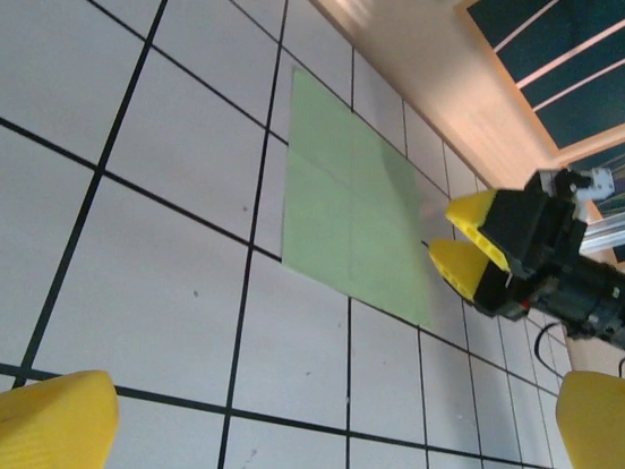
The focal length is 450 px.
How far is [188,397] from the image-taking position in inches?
8.84

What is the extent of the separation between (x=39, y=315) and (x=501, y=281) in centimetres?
35.6

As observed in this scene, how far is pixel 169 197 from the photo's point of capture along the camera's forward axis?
0.25 m

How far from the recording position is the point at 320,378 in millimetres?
297

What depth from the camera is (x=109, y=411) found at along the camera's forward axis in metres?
0.09

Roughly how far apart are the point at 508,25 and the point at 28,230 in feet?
1.70

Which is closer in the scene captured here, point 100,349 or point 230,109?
point 100,349

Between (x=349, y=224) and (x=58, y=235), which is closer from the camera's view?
(x=58, y=235)

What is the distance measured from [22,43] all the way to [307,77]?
0.23 meters

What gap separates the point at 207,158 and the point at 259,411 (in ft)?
0.51

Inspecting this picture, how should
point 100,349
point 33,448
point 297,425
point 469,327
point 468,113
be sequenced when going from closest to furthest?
point 33,448 < point 100,349 < point 297,425 < point 469,327 < point 468,113

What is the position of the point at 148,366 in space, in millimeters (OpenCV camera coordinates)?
(-77, 62, 215)

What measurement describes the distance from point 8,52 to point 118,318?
0.445 feet

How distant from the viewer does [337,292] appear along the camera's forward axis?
340mm

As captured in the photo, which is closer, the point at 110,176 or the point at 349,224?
the point at 110,176

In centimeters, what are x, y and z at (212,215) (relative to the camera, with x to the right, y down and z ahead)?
(-6.0, -1.1, 27.3)

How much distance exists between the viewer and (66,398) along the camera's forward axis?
80 millimetres

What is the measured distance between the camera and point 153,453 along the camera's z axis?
0.669 ft

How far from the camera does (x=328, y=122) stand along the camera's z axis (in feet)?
1.34

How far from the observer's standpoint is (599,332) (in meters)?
0.33

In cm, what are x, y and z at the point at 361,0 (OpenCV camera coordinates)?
(5.4, -25.3, 47.8)

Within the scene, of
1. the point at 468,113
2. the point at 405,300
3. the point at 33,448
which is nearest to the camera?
the point at 33,448

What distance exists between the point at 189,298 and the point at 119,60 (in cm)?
14.2
